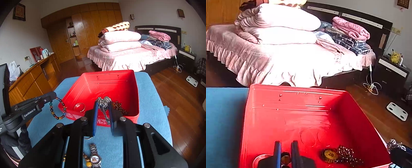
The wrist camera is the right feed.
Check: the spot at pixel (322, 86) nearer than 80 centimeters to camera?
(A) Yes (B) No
B
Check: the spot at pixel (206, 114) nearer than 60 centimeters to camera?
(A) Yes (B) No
A
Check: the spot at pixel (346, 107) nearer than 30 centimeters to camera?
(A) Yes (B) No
B
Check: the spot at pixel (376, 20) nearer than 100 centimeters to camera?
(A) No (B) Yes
A
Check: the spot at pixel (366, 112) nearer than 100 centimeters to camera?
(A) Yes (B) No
B
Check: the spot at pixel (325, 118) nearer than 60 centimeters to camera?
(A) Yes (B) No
A
